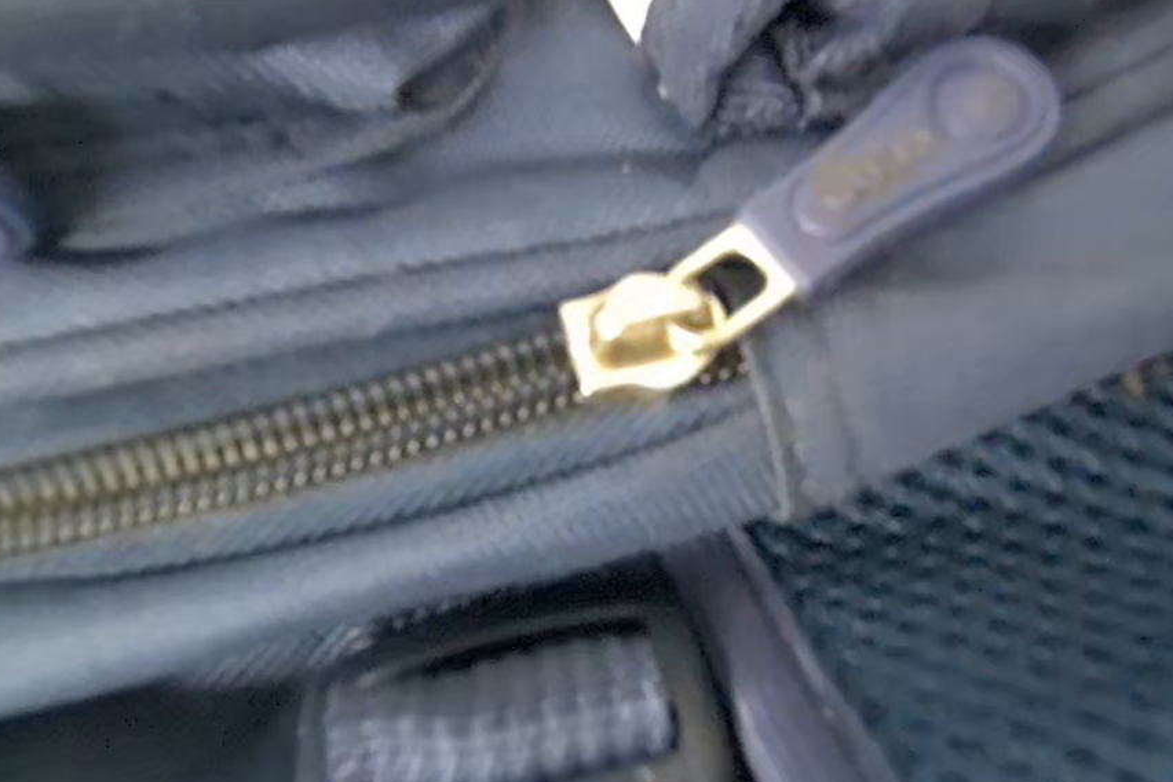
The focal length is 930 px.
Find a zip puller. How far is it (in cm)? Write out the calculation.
Location: (950, 136)
Endpoints: (571, 363), (1046, 70)
Span in pixels = √((1046 − 571)² + (363 − 70)²) = 558 px
Real span ≈ 3.9 cm
Depth = focal length × real span ÷ span in pixels = 930 × 3.9 ÷ 558 = 6.5 cm
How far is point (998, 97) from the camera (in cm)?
6.6
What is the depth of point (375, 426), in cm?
6.6
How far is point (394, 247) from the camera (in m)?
0.07
